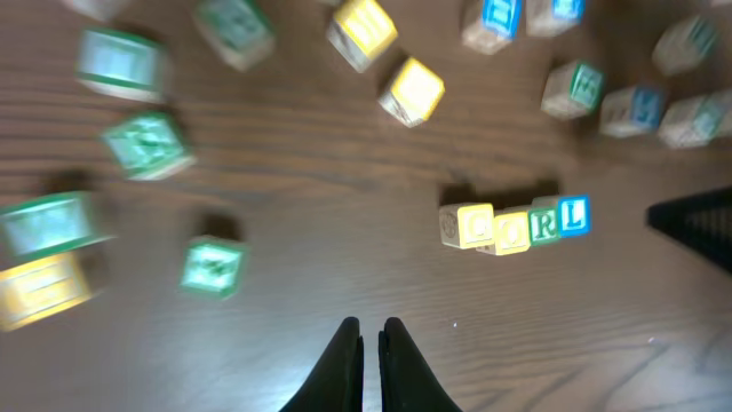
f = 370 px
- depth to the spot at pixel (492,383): 31.6 centimetres.
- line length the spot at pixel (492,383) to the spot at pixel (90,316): 30.4 centimetres.
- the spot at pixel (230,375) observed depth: 25.5 centimetres.
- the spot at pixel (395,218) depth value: 28.7 centimetres.
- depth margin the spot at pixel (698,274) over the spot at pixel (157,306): 14.6 centimetres.
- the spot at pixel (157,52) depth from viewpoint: 21.6 centimetres.
